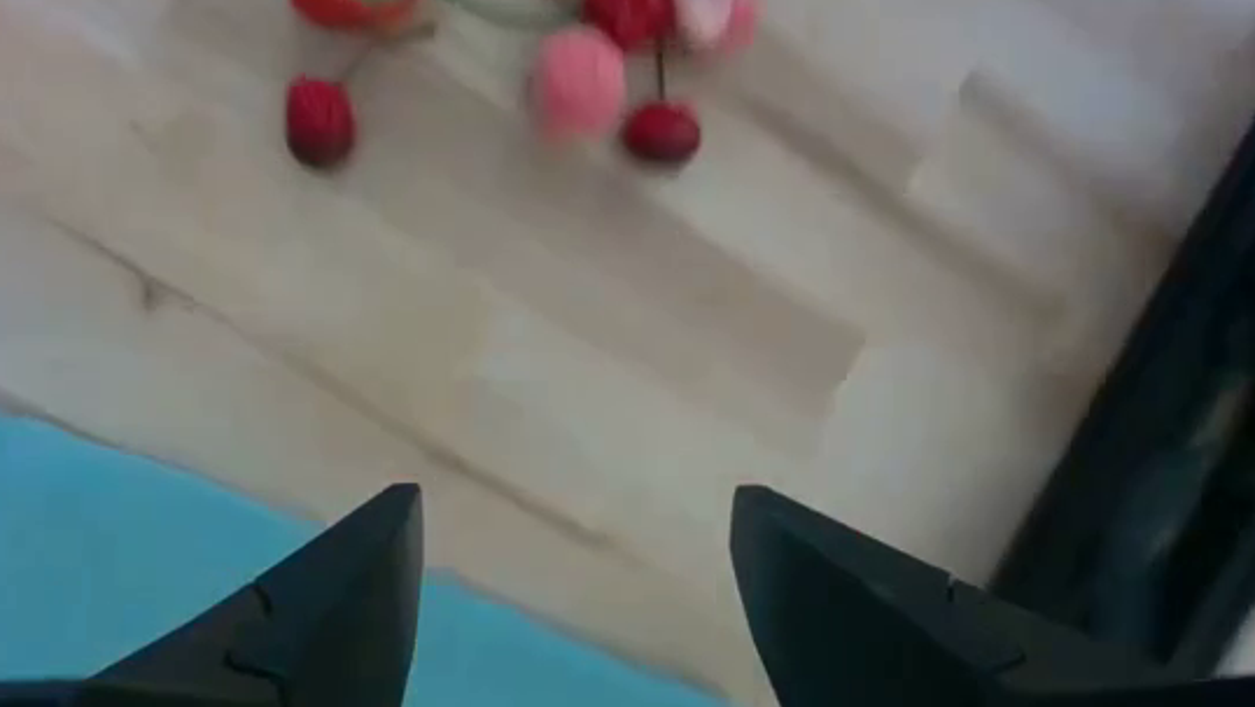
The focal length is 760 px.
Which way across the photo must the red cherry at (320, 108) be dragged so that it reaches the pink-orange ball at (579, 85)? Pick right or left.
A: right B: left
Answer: A
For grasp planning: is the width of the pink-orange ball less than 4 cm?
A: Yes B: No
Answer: A
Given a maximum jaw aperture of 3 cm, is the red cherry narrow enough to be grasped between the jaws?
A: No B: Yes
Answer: B
